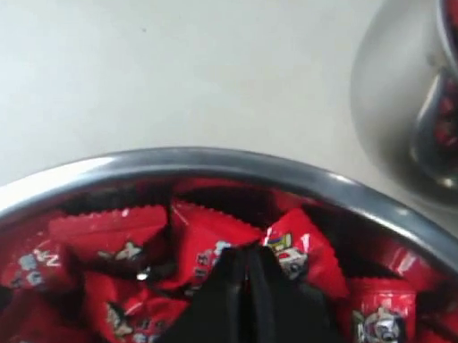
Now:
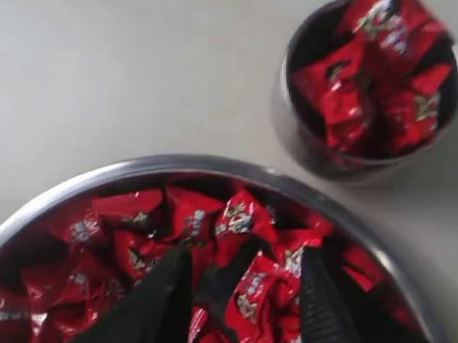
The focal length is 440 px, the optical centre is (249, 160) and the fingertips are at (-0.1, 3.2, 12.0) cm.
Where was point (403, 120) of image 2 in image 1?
out of view
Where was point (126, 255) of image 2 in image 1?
[102, 311]
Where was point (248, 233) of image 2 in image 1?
[301, 281]
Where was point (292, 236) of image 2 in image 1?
[369, 289]
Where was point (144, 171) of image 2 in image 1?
[139, 171]
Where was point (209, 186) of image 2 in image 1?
[240, 203]
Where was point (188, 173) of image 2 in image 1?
[210, 180]
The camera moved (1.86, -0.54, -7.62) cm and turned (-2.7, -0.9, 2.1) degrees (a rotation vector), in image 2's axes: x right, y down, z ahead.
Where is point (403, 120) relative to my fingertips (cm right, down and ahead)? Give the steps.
In image 1: out of view, so can't triangulate
Depth by eye ≈ 16.2 cm
Right of the camera = (x - centre x) × depth / focal length = (403 - 249) × 16.2 / 440 = 5.7 cm
Down from the camera = (y - centre y) × depth / focal length = (120 - 160) × 16.2 / 440 = -1.5 cm
From the fingertips = (right, down, depth) - fingertips = (5.7, -1.5, 16.2) - (-0.1, 3.2, 12.0) = (5.8, -4.7, 4.2) cm
Between the fingers? no
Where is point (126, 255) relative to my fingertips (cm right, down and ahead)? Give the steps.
In image 1: (102, 311)
Lens distortion: small
Without the rotation = (102, 311) rotated by (2.7, 0.9, -2.1) degrees = (117, 293)
Shift in y = 293 - 255 = 38 px
Pixels from centre = 293 - 160 = 133 px
Depth = (focal length × move down - pixels from centre × move ahead) / shift = (440 × (-0.54) - 133 × (-7.62)) / 38 = (-237.6 - (-1013.46)) / 38 = 775.86 / 38 = 20.4 cm
Right of the camera = (x - centre x) × depth / focal length = (126 - 249) × 20.4 / 440 = -5.7 cm
Down from the camera = (y - centre y) × depth / focal length = (255 - 160) × 20.4 / 440 = 4.4 cm
From the fingertips = (right, down, depth) - fingertips = (-5.7, 4.4, 20.4) - (-0.1, 3.2, 12.0) = (-5.6, 1.2, 8.4) cm
Between the fingers? no
